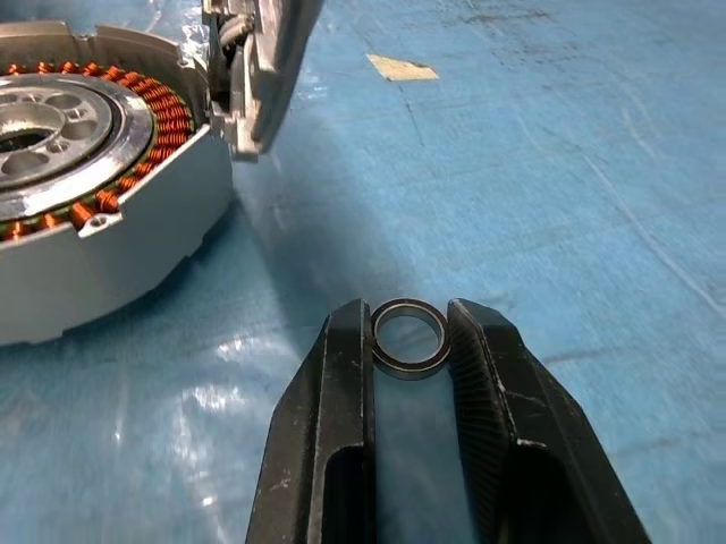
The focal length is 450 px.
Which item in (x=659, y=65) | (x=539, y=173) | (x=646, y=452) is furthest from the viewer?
(x=659, y=65)

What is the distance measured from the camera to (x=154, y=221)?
0.295 feet

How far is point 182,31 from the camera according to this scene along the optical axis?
0.211m

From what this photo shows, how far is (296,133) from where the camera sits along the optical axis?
15.9 centimetres

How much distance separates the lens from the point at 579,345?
4.33 inches

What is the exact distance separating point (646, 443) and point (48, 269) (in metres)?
0.122

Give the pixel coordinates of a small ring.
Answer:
(408, 336)

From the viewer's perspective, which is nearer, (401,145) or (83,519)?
(83,519)

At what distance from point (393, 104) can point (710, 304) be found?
12.4 centimetres

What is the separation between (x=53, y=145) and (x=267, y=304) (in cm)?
6.0

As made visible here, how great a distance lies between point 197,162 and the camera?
97 millimetres

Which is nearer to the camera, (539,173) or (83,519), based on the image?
(83,519)

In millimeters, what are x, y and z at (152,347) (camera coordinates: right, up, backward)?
(-47, -16, -101)

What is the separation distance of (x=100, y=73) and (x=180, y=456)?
0.109 m

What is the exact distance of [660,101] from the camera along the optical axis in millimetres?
194

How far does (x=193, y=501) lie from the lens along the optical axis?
82 mm

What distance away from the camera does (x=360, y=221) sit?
13.2cm

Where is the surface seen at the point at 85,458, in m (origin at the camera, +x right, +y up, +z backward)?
(-0.053, -0.036, -0.086)
